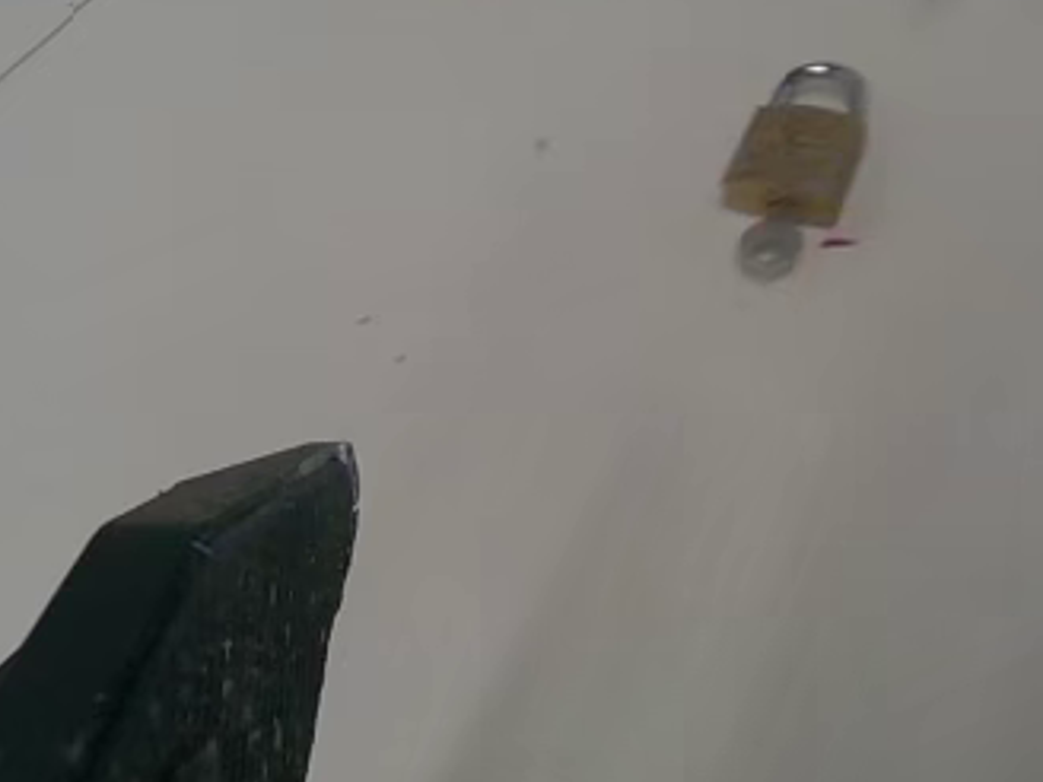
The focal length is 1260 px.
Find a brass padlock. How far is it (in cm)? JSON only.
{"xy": [793, 170], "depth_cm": 23.9}
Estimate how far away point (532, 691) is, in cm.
18.9
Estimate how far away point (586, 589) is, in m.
0.199
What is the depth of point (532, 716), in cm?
18.6
